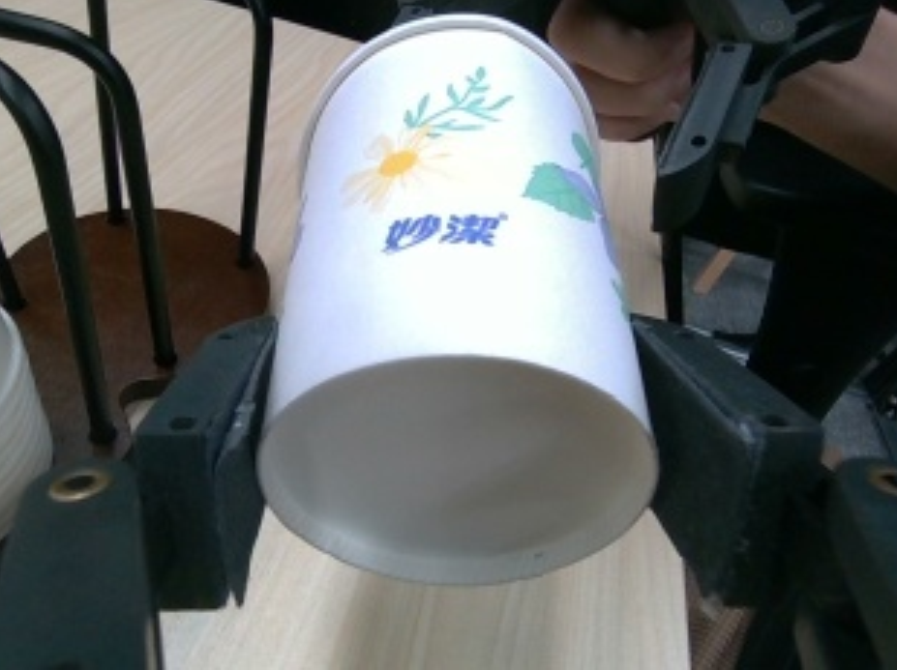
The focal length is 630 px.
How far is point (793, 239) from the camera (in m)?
0.37
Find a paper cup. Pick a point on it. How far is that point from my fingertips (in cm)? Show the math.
Where the fingertips would meet: pixel (443, 364), depth ~ 11.4 cm
Paper cup: pixel (460, 462), depth ~ 7.4 cm
Forward = object depth - fingertip depth = 7.4 - 11.4 = -4.0 cm
Right of the fingertips ~ -0.1 cm
Down from the fingertips ~ 0.9 cm
Total distance = sqrt(forward**2 + right**2 + down**2) = sqrt((-4.0)**2 + (-0.1)**2 + 0.9**2) = 4.1 cm
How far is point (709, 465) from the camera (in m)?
0.07
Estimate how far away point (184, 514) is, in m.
0.07
